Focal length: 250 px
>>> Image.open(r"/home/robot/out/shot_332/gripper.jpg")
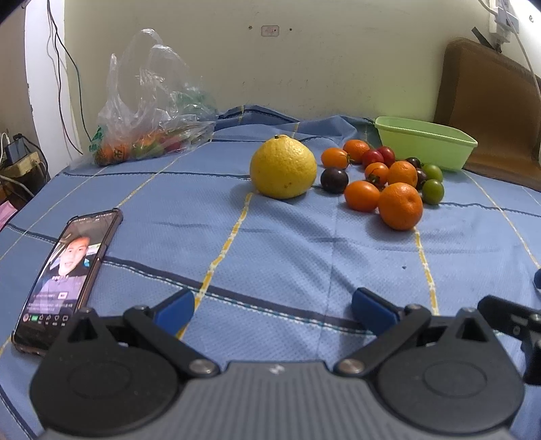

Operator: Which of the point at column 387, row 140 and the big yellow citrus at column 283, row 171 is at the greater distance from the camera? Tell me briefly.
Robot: Probably the point at column 387, row 140.
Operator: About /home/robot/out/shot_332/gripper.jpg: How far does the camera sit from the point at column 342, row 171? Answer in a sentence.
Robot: The point at column 342, row 171 sits about 25.0 cm away.
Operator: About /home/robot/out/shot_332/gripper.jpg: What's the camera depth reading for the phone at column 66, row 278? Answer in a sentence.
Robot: Its depth is about 14.9 cm.
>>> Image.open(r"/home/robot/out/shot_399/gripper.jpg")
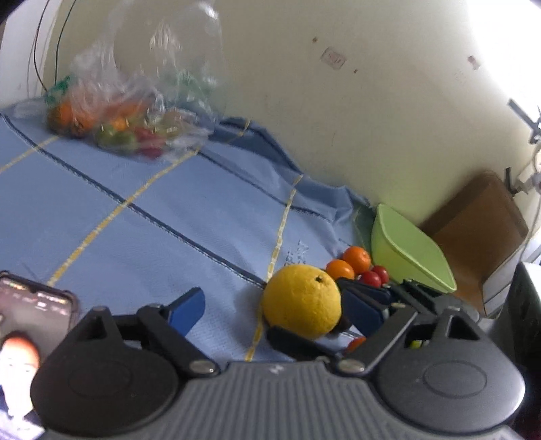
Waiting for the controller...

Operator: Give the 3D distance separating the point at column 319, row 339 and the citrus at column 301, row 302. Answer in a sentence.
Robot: I get 6.5 cm.
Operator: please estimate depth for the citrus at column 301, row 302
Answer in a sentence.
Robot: It's 17.4 cm away.
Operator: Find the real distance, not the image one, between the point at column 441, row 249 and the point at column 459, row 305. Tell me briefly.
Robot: Close to 40.0 cm.
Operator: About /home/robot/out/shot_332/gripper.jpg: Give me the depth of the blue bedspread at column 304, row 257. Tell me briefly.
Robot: Approximately 17.8 cm.
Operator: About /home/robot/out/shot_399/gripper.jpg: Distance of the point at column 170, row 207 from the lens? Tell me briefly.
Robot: Somewhere near 23.3 cm.
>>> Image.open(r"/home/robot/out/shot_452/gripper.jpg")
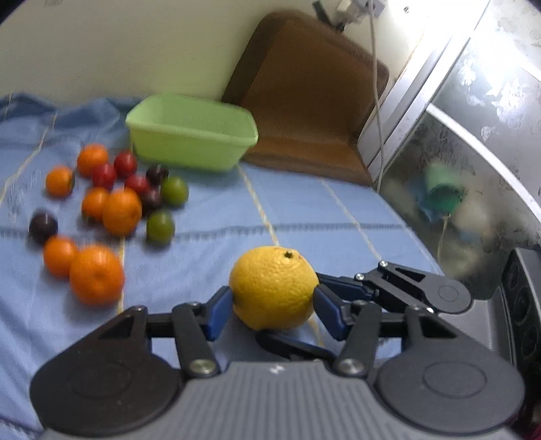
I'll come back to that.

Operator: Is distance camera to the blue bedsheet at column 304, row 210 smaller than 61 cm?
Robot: Yes
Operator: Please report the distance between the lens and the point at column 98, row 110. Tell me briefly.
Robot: About 27.7 cm.
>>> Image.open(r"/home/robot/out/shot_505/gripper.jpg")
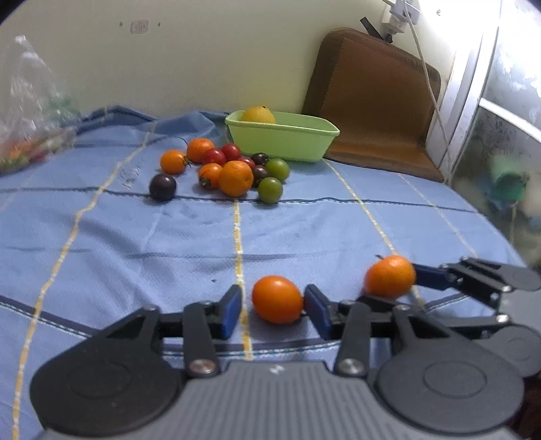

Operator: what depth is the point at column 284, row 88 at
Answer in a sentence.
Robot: I'd estimate 44.5 cm.
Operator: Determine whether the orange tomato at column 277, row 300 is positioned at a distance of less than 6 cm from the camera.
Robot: No
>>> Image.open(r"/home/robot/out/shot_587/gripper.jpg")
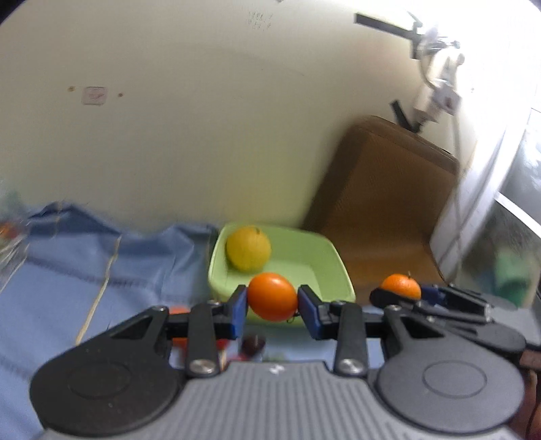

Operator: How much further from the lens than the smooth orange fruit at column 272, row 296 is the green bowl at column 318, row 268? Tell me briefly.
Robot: By about 25.5 cm.
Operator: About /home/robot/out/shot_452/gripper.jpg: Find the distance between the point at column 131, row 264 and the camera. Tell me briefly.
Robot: 17.6 cm, roughly.
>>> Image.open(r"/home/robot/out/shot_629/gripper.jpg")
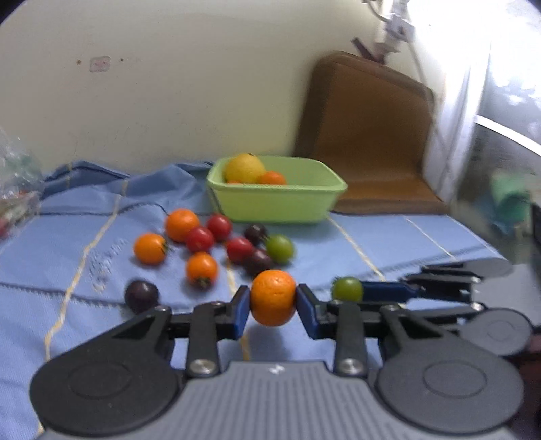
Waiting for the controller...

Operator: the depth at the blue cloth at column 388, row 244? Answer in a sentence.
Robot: The blue cloth at column 388, row 244 sits about 31.6 cm away.
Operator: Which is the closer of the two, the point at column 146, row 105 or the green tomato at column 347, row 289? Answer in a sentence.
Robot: The green tomato at column 347, row 289 is in front.
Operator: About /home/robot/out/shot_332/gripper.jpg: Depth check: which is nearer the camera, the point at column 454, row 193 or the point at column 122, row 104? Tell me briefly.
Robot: The point at column 454, row 193.
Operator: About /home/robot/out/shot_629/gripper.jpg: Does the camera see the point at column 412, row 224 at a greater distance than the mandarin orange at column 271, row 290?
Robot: Yes
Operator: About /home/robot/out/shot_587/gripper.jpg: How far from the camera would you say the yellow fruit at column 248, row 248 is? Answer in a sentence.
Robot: I'd say 33.7 cm.
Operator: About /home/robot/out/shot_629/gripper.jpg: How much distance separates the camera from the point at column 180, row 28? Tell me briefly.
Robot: Close to 26.3 cm.
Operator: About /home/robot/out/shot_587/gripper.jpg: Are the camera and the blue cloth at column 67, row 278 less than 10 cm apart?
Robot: No
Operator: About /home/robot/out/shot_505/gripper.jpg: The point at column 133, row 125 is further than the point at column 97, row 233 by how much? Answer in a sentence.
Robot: I'd say 21.4 cm.
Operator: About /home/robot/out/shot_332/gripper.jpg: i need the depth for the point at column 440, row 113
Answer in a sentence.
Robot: It's 40.0 cm away.
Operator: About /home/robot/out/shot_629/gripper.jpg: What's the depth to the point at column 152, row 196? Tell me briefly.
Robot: Roughly 34.9 cm from the viewpoint.
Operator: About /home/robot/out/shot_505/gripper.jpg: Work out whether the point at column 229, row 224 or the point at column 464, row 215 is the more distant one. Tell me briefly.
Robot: The point at column 464, row 215, by depth.
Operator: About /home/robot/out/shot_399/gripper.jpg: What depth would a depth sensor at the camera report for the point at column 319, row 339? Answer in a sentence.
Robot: Its depth is about 21.2 cm.
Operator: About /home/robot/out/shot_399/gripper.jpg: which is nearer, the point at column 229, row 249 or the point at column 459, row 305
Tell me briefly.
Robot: Going with the point at column 459, row 305.
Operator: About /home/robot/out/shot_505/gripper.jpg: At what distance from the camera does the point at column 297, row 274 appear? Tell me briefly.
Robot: Maybe 19.2 cm.
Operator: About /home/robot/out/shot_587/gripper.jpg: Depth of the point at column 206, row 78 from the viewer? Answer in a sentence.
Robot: The point at column 206, row 78 sits about 25.9 cm away.
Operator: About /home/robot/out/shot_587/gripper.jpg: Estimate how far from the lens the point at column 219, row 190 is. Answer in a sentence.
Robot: I'd say 35.5 cm.
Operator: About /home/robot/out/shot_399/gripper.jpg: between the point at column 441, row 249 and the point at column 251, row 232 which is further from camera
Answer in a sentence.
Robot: The point at column 441, row 249 lies farther out.
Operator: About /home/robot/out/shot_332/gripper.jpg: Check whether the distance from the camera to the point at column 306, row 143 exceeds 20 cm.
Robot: Yes
